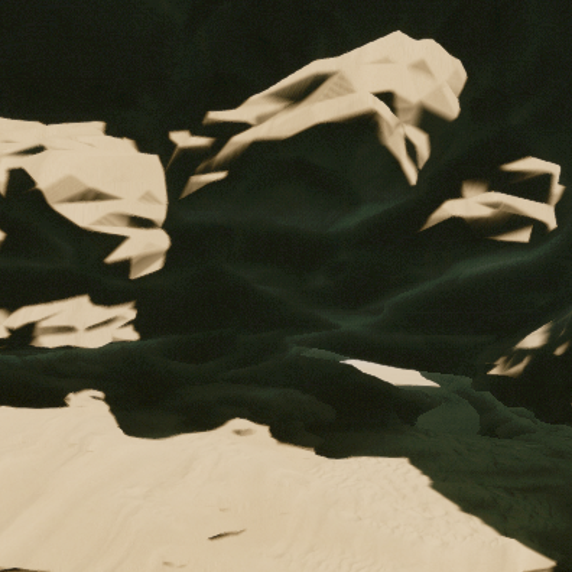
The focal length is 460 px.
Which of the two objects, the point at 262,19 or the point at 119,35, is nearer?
the point at 262,19

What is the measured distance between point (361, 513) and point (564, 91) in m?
11.5

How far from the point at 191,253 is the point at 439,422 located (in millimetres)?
62653

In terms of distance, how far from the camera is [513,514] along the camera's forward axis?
1177cm

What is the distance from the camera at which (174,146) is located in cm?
1287

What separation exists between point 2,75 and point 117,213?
7.09 m

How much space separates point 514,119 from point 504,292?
5255 mm

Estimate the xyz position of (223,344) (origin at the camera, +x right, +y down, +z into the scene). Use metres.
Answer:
(-2.25, 2.01, 15.81)

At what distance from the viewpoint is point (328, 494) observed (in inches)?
482

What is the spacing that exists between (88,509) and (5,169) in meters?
8.26

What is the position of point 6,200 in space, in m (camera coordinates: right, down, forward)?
(-7.11, -2.18, 10.80)

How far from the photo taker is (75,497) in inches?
386

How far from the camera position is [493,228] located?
1229 centimetres

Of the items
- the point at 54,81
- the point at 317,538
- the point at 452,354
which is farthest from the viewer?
the point at 452,354

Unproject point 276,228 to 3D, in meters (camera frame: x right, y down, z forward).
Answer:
(-0.36, -1.69, 13.71)

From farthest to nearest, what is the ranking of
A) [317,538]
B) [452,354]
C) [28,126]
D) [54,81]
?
[452,354]
[54,81]
[28,126]
[317,538]

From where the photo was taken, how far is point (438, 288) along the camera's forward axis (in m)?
15.5

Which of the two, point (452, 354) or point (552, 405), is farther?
point (452, 354)

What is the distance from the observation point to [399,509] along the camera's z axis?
11753 millimetres

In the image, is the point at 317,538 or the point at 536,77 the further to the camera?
the point at 536,77

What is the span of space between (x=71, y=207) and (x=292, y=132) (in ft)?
18.5

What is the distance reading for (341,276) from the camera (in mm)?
15062

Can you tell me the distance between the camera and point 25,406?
42.2 feet
